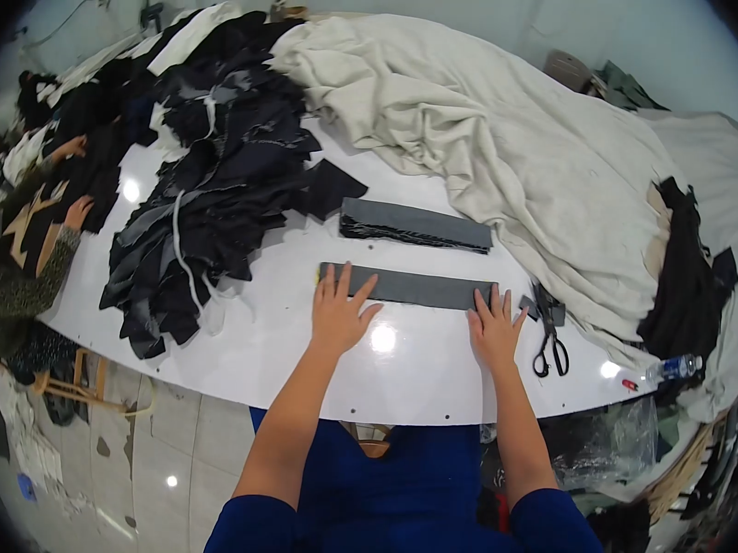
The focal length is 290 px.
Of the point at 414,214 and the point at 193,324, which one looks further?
the point at 414,214

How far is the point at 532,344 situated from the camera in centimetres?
51.4

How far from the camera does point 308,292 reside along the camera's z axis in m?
0.514

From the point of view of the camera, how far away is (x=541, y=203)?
54.6cm

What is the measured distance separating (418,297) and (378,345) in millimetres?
120

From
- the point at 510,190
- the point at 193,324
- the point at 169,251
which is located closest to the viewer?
the point at 169,251

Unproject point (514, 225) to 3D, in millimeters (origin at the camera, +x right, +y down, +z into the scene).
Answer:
(334, -118, 585)

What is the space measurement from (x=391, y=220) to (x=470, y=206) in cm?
18.5

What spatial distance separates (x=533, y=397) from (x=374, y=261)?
17.29 inches

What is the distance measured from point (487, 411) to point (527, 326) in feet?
0.658

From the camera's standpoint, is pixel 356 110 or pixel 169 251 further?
pixel 356 110

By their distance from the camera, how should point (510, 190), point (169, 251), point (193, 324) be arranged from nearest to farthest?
point (169, 251) < point (193, 324) < point (510, 190)

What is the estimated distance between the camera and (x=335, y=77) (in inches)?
23.37

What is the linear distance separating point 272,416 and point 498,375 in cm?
36.8

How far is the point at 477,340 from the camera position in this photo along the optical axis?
487mm

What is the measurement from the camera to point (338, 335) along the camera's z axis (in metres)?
0.465

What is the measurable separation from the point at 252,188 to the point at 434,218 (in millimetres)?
367

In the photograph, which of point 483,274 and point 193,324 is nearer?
point 193,324

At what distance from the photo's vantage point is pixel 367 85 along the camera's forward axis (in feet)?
1.846

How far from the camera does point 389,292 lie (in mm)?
524

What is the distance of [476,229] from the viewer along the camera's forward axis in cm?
57.7

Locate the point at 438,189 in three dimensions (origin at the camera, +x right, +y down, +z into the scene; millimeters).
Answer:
(163, -203, 628)

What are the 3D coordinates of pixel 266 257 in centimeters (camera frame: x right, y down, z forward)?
(-20.1, -3.7, 53.1)
